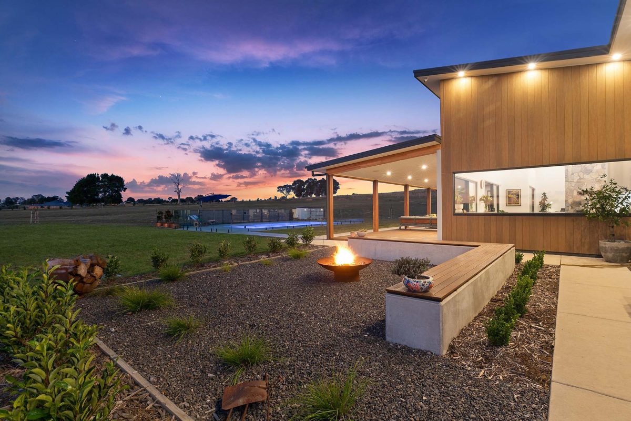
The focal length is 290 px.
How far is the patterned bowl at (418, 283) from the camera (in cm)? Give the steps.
Edges: (403, 284), (433, 281)
Real size ≈ 32.4 cm
Size in the image = sqrt((433 - 403)^2 + (284 - 281)^2) = 30 px
Depth = focal length * real size / size in the image = 290 * 32.4 / 30 = 313.2 cm
